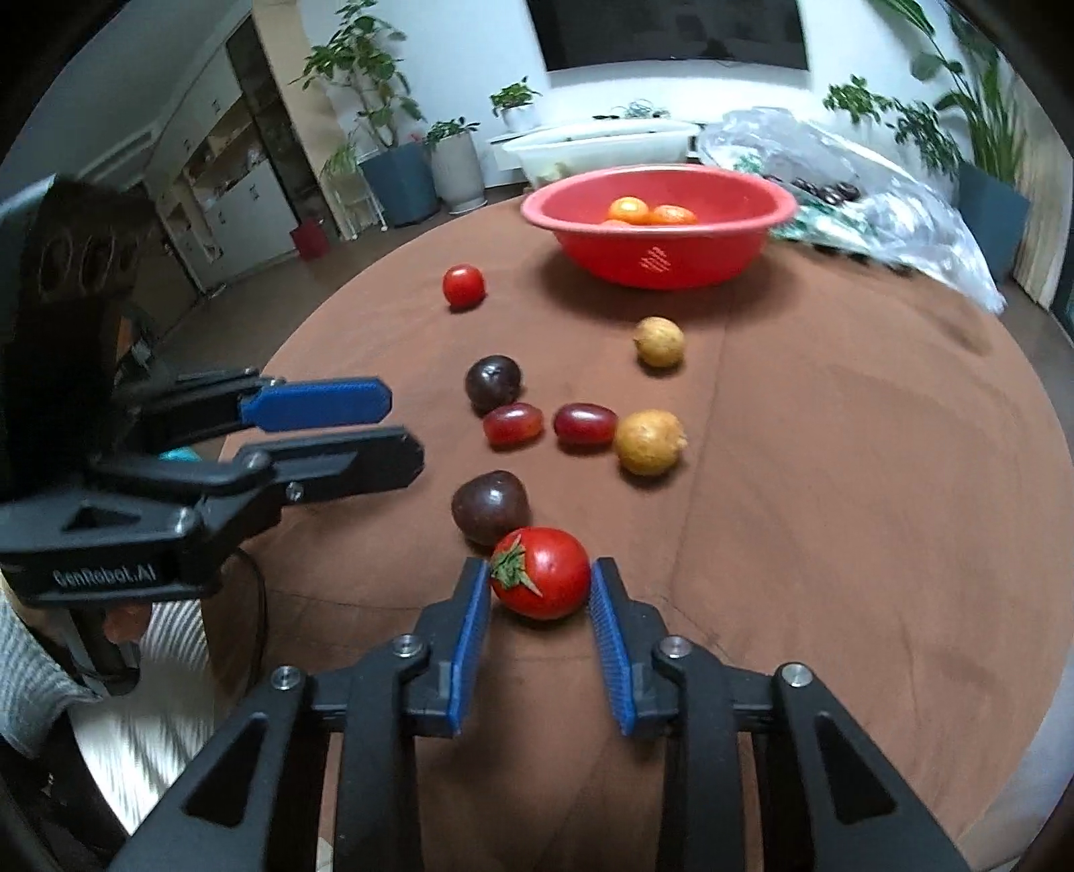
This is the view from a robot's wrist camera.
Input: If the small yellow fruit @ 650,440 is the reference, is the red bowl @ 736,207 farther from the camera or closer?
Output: Farther.
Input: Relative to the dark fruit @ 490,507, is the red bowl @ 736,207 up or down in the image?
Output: Up.
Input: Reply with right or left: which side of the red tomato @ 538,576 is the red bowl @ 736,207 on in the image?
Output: Right.
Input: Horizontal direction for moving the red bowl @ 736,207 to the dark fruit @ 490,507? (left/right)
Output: Left.
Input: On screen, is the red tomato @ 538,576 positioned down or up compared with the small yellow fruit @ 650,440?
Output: Down.
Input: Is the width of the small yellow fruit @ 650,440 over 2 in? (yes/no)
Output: No.
